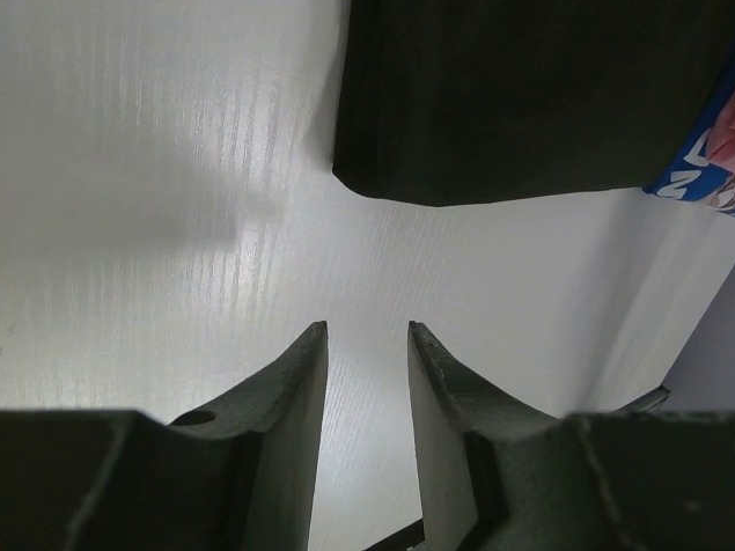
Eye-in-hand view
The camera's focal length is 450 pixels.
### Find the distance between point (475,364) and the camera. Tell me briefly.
30.7 cm or so.

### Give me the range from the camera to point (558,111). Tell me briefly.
Looks like 19.2 cm.

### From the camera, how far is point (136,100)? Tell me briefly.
Roughly 12.1 cm.

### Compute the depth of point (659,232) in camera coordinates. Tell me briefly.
39.6 cm.

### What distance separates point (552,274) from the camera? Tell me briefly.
About 31.3 cm.

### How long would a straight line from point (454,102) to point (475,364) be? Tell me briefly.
My estimate is 19.5 cm.

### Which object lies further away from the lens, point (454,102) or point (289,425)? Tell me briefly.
Farther: point (454,102)

